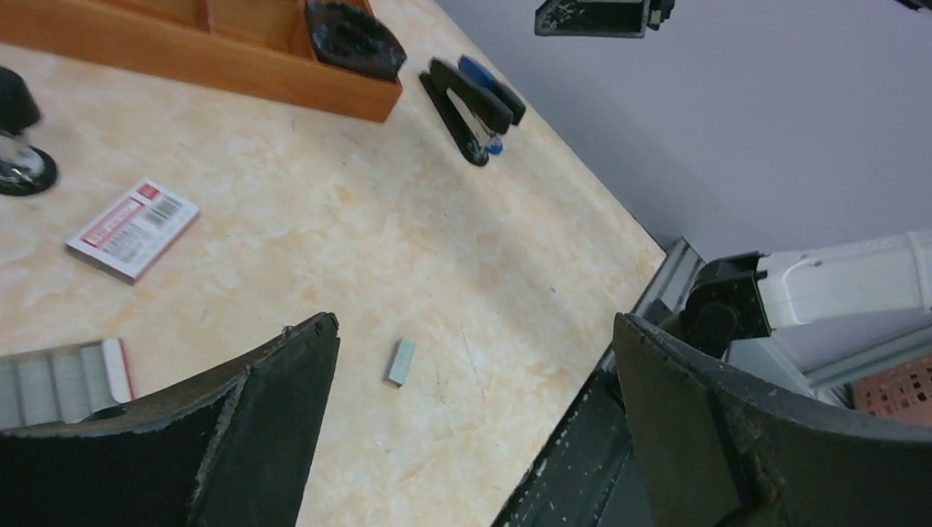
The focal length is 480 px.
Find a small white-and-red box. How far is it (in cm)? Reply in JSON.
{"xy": [131, 233], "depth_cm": 28.9}
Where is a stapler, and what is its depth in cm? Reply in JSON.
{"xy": [480, 109], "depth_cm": 54.5}
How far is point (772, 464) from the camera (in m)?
0.07
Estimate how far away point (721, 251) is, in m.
0.76
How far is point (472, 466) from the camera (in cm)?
34.5
